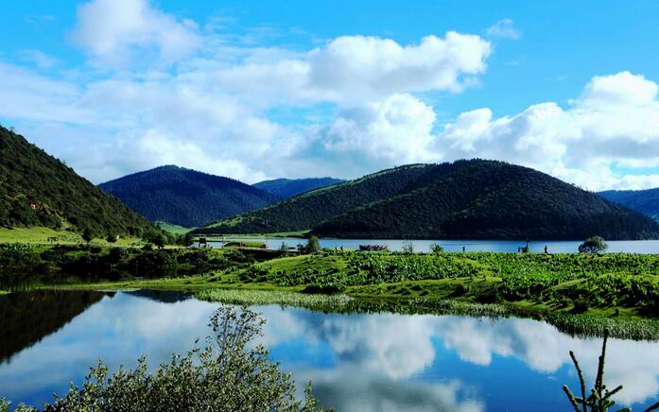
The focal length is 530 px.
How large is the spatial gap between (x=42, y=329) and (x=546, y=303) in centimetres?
6200

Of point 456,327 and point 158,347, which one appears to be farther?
point 456,327

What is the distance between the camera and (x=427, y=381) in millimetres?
39469

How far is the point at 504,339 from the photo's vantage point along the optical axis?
53.5 metres

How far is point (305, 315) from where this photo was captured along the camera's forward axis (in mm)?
68062

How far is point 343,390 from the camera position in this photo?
36.8m

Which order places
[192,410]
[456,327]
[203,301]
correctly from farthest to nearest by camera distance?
[203,301] → [456,327] → [192,410]

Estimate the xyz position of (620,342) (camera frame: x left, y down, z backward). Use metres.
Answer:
(-27.65, 12.97, -50.75)

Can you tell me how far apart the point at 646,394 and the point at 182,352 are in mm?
35386

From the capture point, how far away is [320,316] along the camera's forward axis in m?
67.2

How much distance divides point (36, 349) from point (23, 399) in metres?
16.1

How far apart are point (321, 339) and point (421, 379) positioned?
15785mm

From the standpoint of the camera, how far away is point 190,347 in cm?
4878

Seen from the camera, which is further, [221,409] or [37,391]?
[37,391]

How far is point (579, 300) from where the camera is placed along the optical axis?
66.7 meters

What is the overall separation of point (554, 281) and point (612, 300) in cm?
1305

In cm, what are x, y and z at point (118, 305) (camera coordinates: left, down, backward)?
(3027, 1432, -7675)

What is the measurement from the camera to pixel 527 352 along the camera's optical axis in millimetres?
47938

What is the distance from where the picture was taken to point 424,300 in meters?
78.5

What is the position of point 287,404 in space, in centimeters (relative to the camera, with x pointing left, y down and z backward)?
(159, 759, -2038)

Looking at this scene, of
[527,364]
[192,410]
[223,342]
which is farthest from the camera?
[527,364]

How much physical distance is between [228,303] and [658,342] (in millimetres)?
53695
